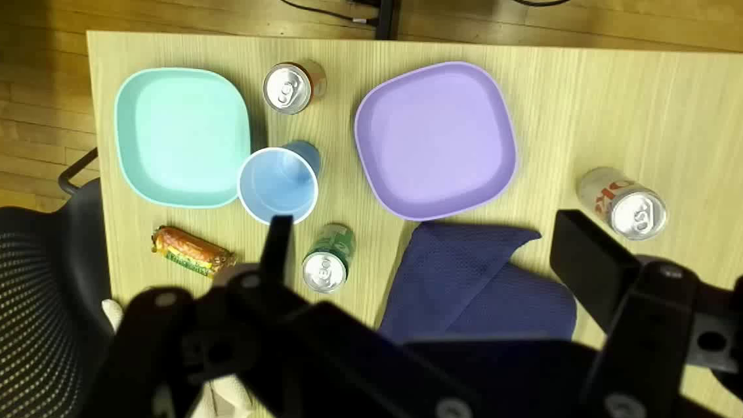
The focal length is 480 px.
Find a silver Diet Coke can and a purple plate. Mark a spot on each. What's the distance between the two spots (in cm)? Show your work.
Silver Diet Coke can: pixel (625, 204), depth: about 50.6 cm
Purple plate: pixel (436, 144), depth: about 61.0 cm
Offset across the image: about 19.1 cm
Depth offset = 61.0 - 50.6 = 10.4 cm
Total distance = sqrt(offset across the image^2 + depth offset^2) = sqrt(19.1^2 + 10.4^2) = 21.7 cm
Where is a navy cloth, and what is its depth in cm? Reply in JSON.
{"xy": [462, 294], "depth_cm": 61.4}
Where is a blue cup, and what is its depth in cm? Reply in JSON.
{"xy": [278, 172], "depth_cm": 60.7}
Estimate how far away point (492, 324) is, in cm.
61.9
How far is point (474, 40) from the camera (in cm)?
124.7
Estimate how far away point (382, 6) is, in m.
1.210
